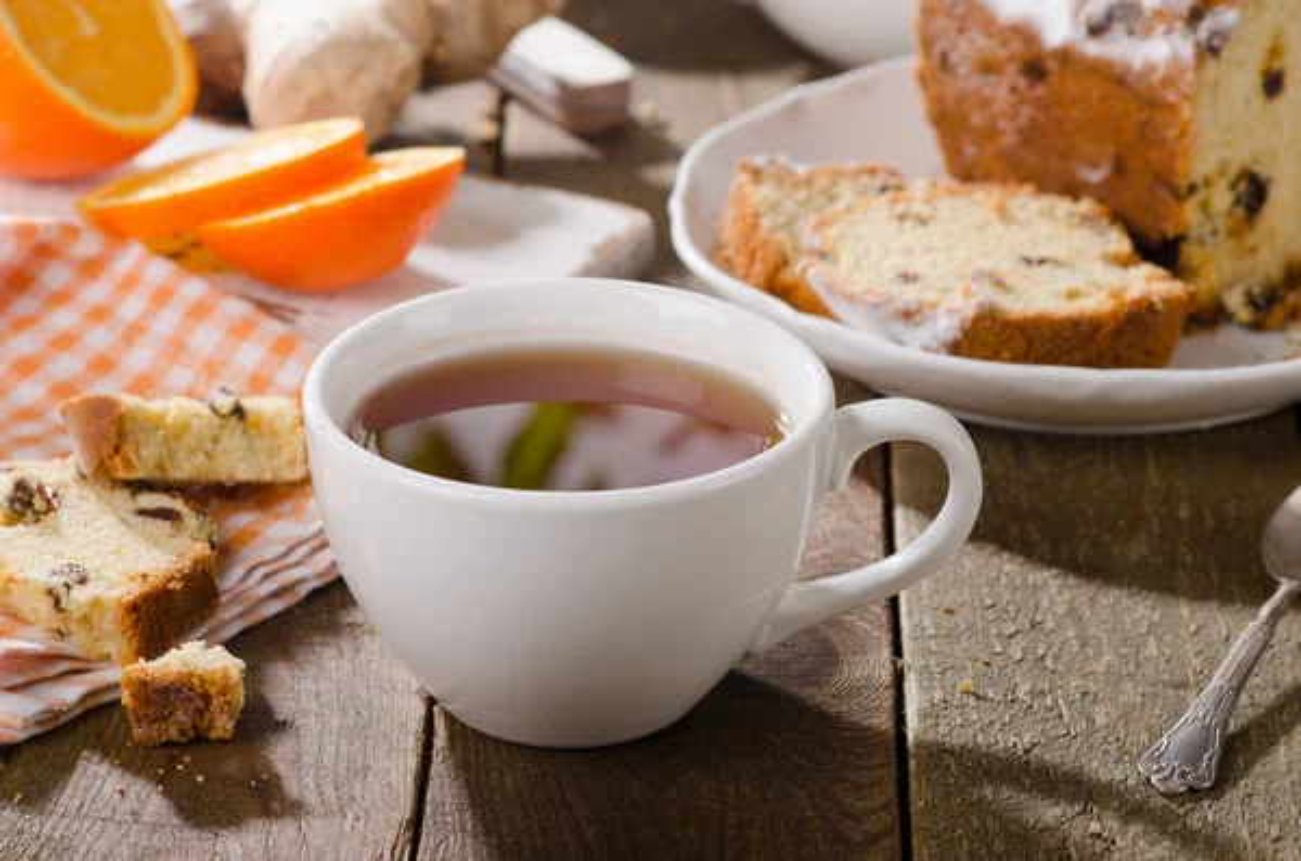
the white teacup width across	0.107 m.
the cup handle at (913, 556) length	0.054 m.
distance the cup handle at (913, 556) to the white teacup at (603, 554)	0.069 m.
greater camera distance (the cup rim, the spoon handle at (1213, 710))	The spoon handle.
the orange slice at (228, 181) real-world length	0.071 m.
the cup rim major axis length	0.089 m.
